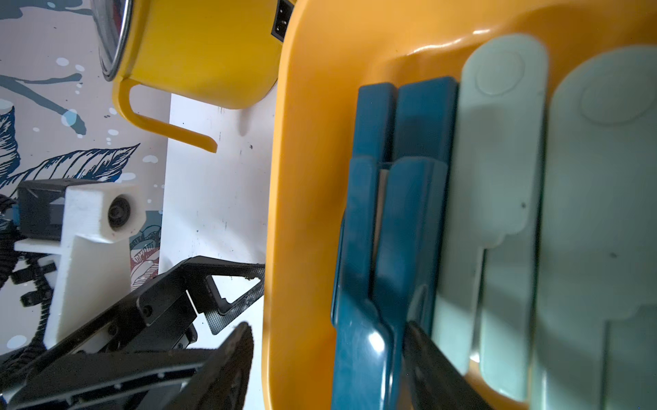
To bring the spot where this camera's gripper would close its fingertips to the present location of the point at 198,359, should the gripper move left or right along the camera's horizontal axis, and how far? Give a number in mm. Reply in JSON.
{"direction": "left", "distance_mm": 60}

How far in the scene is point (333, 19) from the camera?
0.117 m

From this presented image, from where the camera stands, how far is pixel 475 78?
0.331 feet

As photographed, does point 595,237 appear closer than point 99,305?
Yes

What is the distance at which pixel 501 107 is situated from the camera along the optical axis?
0.308ft

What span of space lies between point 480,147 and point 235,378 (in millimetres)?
127

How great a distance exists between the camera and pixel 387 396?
9.1 cm

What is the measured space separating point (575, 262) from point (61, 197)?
0.776ft

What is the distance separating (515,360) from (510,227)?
0.161 feet

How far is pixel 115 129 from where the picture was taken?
0.466 meters

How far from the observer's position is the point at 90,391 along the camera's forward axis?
95mm

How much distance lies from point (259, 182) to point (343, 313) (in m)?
0.189

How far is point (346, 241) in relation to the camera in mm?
102

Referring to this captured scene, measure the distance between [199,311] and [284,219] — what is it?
0.476 ft

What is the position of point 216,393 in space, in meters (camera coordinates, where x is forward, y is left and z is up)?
(0.067, 0.032, -0.052)

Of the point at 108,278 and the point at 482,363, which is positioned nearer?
the point at 482,363

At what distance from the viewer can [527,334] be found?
8.9 centimetres

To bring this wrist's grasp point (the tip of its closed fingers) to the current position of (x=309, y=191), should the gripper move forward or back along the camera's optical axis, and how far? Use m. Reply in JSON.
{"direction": "forward", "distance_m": 0.041}

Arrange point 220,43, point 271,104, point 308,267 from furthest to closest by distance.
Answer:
1. point 271,104
2. point 220,43
3. point 308,267

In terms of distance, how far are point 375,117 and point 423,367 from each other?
10.7cm

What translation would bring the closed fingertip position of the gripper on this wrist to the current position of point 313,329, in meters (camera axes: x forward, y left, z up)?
(0.054, 0.009, -0.026)

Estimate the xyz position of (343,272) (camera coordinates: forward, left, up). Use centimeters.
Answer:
(10.3, -0.8, -2.9)

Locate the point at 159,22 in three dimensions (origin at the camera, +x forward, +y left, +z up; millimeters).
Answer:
(151, 110, 110)

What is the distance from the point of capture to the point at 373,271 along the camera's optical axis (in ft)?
0.322

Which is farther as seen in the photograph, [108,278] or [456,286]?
[108,278]

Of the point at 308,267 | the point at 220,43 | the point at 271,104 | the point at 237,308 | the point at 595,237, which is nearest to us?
the point at 595,237

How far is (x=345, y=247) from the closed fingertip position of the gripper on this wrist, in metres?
0.034
